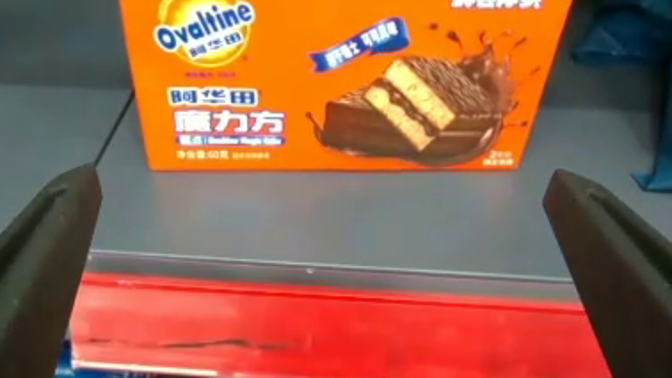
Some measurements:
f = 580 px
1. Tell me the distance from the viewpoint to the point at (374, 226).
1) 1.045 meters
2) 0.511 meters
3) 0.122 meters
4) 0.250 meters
4
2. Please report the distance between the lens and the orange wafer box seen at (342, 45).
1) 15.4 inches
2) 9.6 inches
2
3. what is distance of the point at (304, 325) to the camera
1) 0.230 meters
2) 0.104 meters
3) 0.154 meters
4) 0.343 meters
1
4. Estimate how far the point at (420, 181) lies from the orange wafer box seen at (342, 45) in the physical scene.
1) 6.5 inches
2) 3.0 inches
2
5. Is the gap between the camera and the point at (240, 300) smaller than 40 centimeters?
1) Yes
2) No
1
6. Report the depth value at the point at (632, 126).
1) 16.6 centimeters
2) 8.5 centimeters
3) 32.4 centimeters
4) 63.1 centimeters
3
